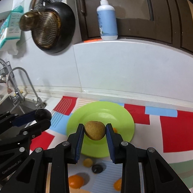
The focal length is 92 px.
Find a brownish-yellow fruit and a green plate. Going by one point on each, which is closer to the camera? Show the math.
Brownish-yellow fruit: at (95, 130), depth ≈ 10.9 cm
Green plate: at (124, 118), depth ≈ 29.3 cm
Depths: 10.9 < 29.3
Closer to the camera: brownish-yellow fruit
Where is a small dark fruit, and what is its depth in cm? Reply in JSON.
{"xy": [97, 168], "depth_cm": 17.5}
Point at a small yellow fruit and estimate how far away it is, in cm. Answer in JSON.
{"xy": [88, 162], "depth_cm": 18.9}
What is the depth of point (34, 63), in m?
0.385
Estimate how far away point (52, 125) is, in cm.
31.7
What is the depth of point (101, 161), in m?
0.207
